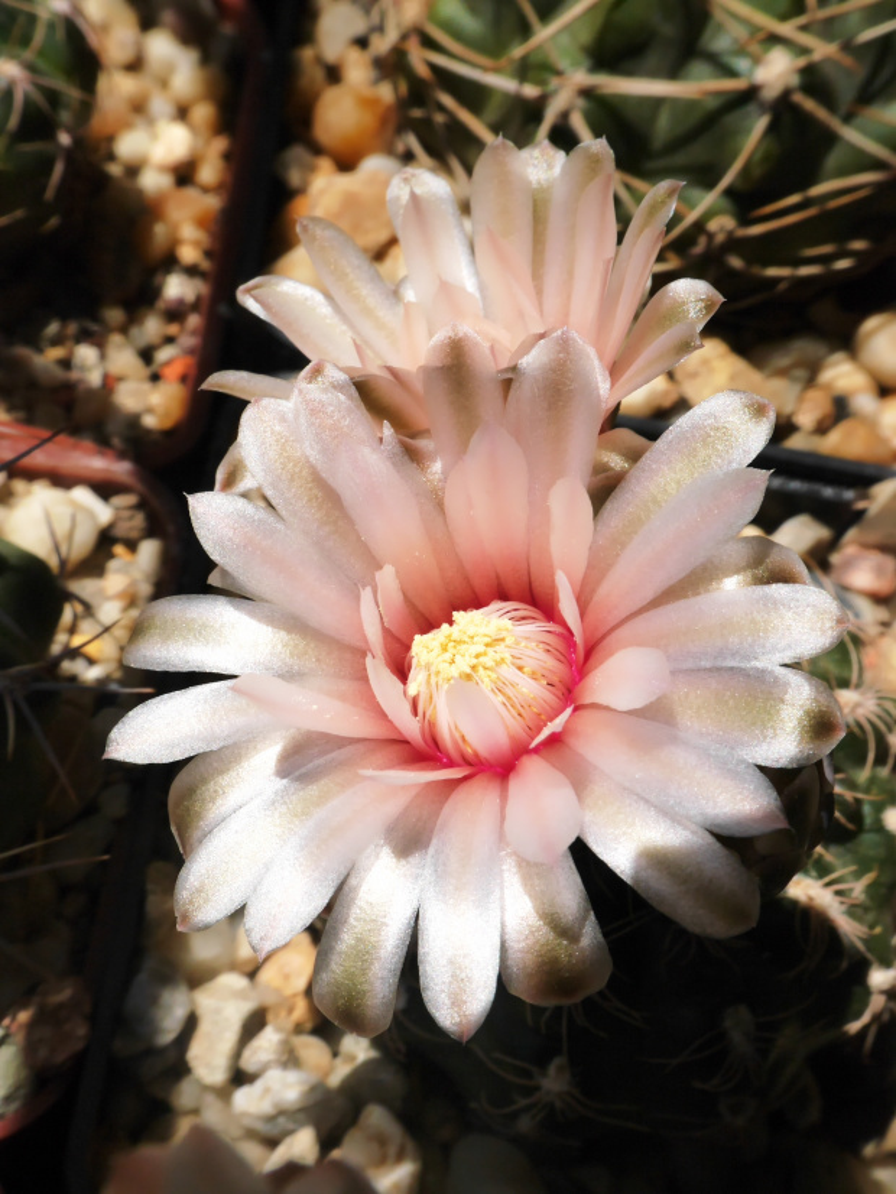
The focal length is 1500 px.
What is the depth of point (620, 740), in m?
0.100
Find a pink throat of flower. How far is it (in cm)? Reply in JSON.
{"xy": [490, 683], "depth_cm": 11.1}
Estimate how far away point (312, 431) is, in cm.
10.4
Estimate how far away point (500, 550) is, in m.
0.114
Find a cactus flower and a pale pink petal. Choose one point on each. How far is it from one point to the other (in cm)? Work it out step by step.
Cactus flower: pixel (480, 678), depth ≈ 11.0 cm
Pale pink petal: pixel (555, 432), depth ≈ 10.5 cm
Gap across the image ≈ 1.8 cm
Depth gap = 11.0 - 10.5 = 0.5 cm
Distance = √(gap across the image² + depth gap²) = √(1.8² + 0.5²) = 1.9 cm
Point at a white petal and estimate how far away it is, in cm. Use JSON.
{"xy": [461, 908], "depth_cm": 9.8}
